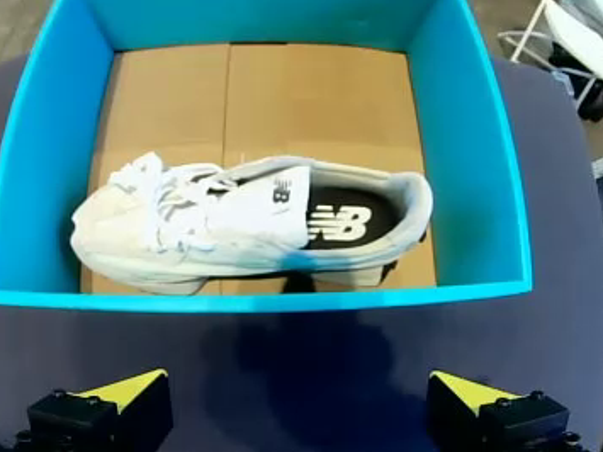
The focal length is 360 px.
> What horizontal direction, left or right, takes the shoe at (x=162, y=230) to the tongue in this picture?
right
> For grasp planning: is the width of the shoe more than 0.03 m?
yes
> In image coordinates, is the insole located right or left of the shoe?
right
